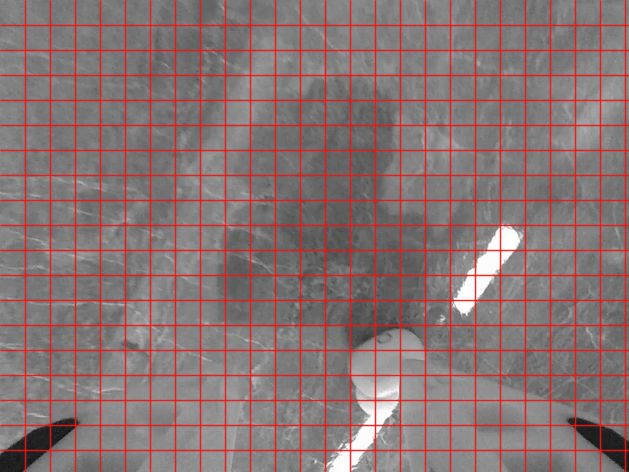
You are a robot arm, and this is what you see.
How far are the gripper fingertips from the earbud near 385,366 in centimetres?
2.0 cm

